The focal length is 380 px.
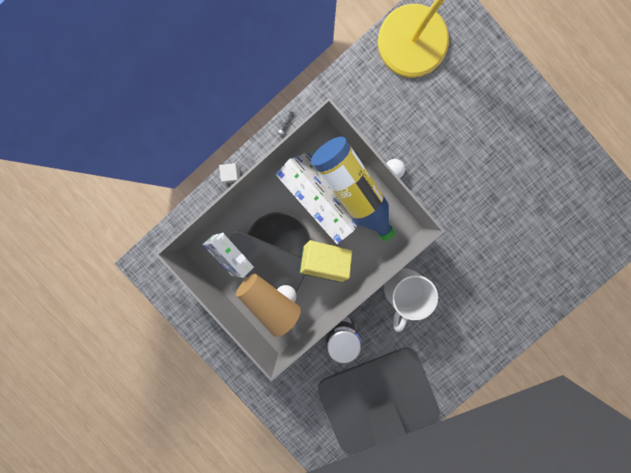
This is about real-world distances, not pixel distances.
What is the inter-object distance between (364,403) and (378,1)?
155.0 cm

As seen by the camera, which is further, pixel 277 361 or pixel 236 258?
pixel 277 361

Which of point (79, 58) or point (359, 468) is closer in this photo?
point (359, 468)

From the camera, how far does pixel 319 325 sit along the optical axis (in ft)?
2.352

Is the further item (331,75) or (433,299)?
(331,75)

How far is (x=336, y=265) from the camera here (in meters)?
0.686

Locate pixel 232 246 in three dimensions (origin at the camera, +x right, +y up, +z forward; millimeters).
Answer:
(-138, -16, 627)

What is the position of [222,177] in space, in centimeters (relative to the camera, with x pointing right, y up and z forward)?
(-18.1, 11.4, 72.8)

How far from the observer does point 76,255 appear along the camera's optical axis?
1645 millimetres

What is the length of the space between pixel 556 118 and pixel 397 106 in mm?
316

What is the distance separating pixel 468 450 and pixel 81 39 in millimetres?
905

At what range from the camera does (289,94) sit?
1595 mm

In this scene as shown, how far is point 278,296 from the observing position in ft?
2.081

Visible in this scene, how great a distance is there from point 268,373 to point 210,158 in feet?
3.831

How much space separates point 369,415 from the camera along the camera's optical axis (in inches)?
29.68

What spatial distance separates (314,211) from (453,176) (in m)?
0.300

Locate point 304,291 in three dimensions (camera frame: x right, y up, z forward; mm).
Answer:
(-22, -112, 770)

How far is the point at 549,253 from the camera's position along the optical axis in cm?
76.4

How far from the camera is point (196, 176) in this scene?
1.620m

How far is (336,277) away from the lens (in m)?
0.693

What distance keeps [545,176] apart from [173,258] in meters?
0.742
